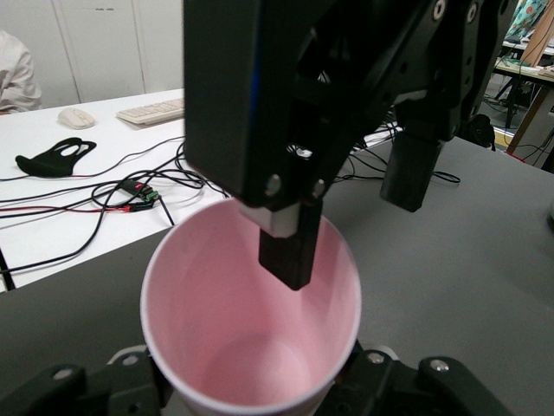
**cup visible?**
Yep.

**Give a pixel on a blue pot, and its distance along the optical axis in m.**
I can't spot any blue pot.

**Check which of the surface at (267,94) and the surface at (318,147) is farther from the camera. Reply in plain English.**
The surface at (318,147) is further.

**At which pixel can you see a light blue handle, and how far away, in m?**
This photo doesn't show any light blue handle.

